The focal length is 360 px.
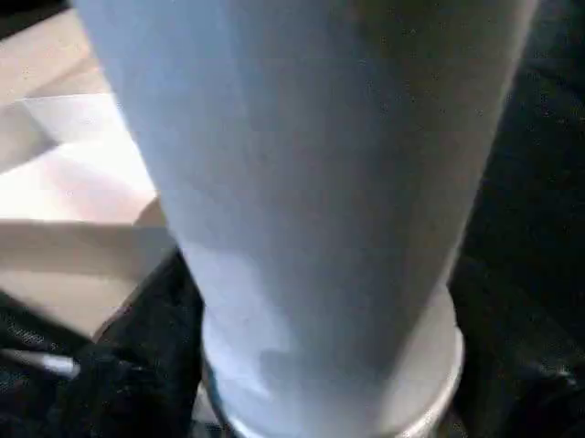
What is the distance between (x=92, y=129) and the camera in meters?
0.248

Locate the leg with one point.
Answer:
(311, 183)
